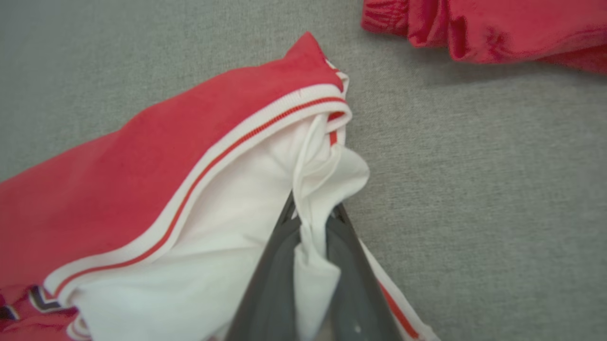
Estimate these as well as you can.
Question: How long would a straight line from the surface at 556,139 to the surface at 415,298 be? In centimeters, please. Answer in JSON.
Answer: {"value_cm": 10.3}

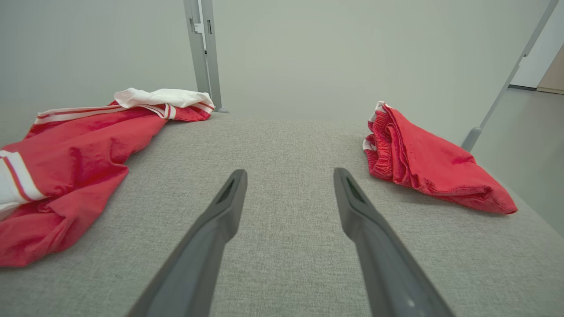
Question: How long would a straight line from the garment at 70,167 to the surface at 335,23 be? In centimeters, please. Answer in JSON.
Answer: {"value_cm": 66.7}

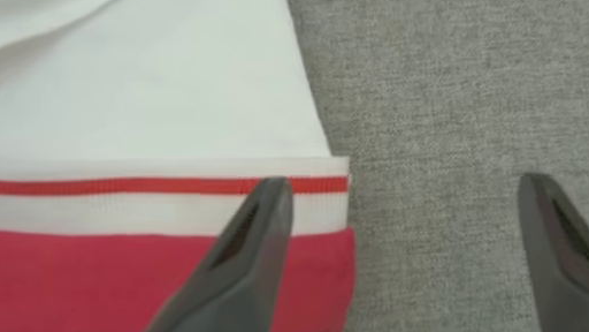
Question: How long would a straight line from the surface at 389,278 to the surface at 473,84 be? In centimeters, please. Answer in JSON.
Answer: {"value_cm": 5.4}

